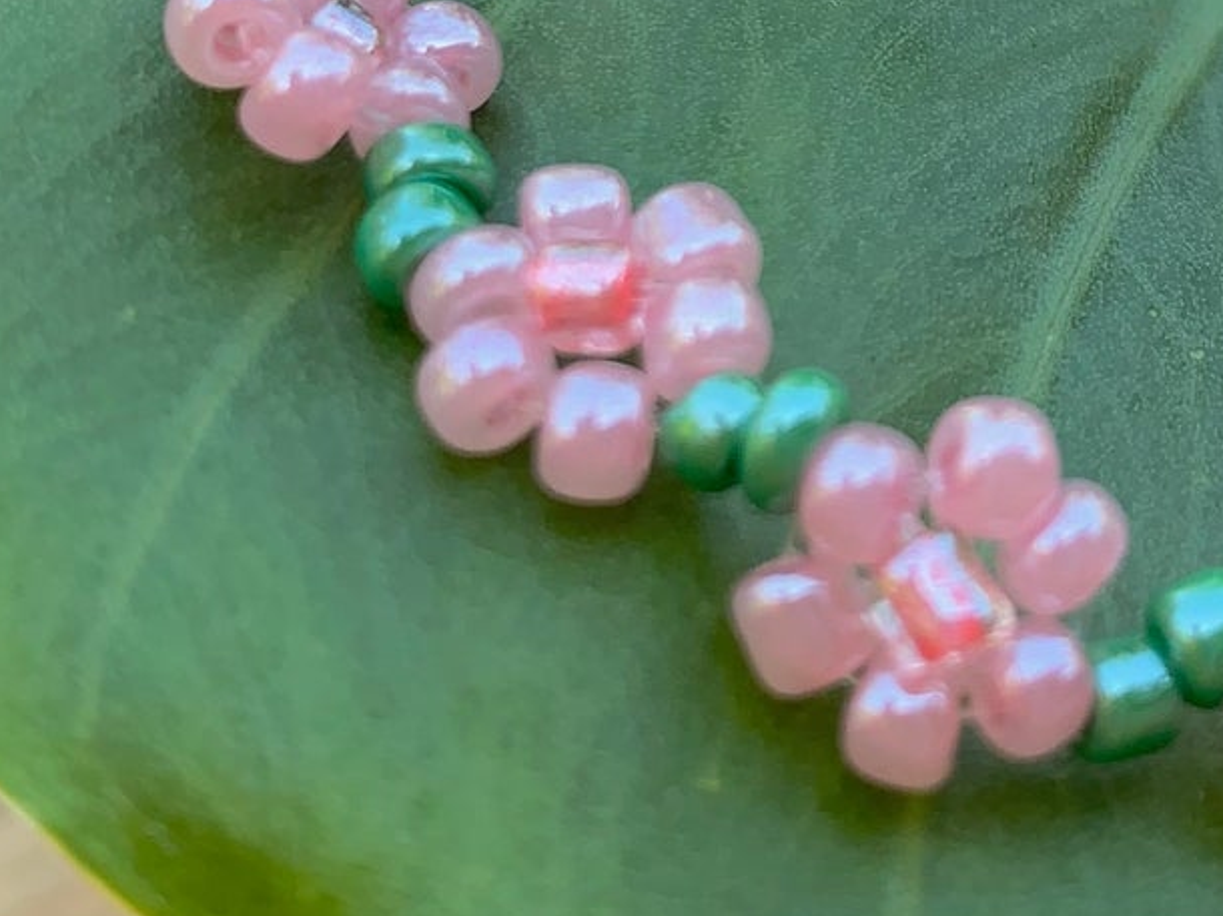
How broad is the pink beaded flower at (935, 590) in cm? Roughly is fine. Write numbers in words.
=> one centimetre
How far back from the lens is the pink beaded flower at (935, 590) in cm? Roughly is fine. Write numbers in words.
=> eleven centimetres
